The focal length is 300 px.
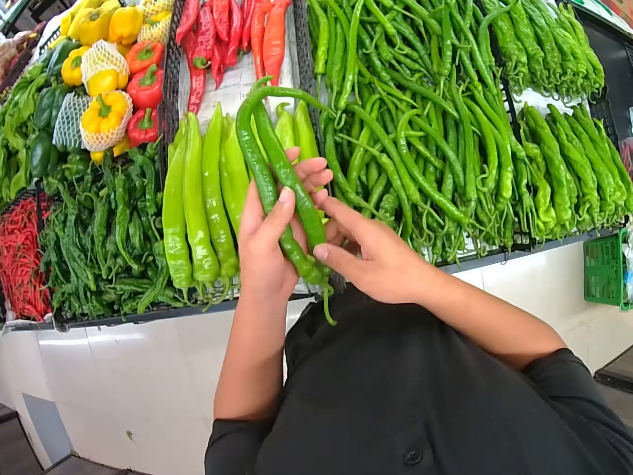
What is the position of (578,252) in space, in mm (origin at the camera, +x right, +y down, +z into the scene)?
(1689, 88, 1353)

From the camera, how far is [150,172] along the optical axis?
439 mm

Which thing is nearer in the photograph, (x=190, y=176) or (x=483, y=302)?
(x=483, y=302)

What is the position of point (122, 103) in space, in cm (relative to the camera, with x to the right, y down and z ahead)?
(-37.6, -24.9, 42.6)

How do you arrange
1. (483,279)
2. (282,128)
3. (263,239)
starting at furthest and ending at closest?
(483,279), (282,128), (263,239)

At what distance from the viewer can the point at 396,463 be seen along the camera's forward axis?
14.6cm

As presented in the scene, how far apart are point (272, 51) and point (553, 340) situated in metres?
0.663

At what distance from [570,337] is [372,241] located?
2.175 metres

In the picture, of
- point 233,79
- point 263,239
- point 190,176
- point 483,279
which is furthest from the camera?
point 483,279

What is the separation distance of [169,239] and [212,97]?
1.071ft

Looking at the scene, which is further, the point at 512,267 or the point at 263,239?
the point at 512,267

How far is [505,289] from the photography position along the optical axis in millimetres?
1398

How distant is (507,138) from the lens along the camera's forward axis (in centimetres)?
41.2

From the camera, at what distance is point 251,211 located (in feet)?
0.910

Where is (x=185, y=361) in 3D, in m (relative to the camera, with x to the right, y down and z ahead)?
(-0.739, 0.663, 1.402)

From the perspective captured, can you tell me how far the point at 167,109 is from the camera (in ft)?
1.621

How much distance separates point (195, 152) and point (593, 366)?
2718 millimetres

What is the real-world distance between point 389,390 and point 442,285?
4.64 inches

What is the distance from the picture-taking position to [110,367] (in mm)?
1420

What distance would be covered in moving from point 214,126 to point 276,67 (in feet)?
0.595

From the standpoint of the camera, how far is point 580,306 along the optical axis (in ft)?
4.357

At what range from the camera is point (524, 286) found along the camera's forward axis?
1.401 metres
